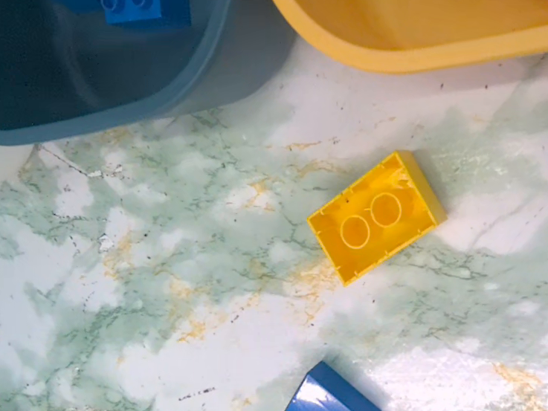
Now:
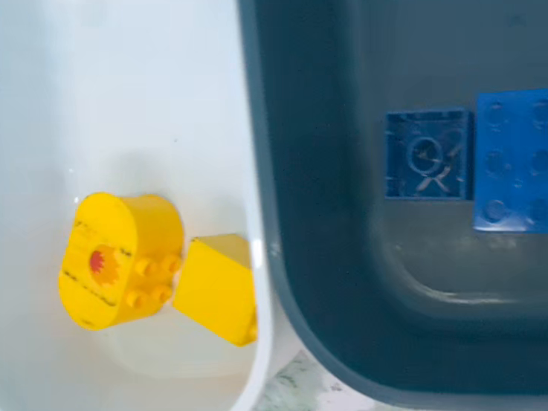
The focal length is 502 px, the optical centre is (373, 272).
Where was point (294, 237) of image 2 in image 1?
out of view
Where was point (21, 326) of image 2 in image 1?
out of view
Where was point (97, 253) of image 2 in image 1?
out of view
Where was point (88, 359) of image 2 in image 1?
out of view
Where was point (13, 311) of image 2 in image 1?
out of view
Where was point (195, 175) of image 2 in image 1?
out of view
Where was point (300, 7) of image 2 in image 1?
out of view
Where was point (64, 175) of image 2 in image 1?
out of view
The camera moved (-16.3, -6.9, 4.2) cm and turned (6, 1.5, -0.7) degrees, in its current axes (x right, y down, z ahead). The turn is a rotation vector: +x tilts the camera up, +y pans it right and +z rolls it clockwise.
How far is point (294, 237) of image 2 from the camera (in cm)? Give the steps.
Same point in image 1: out of view, so can't triangulate
Depth by eye: about 17.4 cm
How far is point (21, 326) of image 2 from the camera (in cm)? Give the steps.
Same point in image 1: out of view, so can't triangulate
Depth by eye: about 24.5 cm
